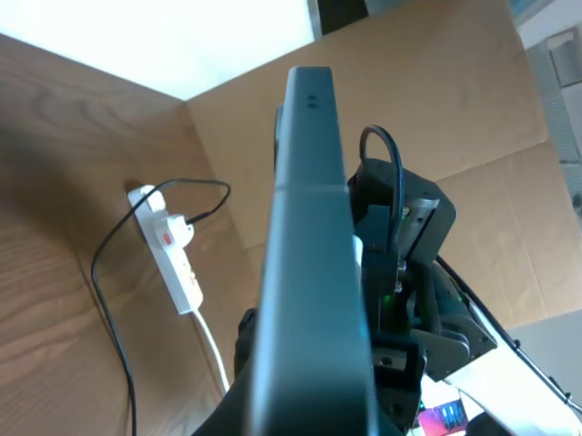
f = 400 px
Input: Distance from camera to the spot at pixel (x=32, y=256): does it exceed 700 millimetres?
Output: No
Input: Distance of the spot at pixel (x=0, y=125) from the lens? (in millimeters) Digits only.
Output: 410
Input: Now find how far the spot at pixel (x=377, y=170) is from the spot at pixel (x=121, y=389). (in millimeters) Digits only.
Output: 382
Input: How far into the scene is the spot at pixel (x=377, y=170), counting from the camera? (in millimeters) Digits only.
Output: 261
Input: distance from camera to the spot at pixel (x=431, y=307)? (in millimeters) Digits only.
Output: 268
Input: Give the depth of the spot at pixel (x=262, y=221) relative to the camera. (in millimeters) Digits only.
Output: 1061
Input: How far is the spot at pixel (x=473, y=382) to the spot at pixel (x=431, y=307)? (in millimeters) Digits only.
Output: 98
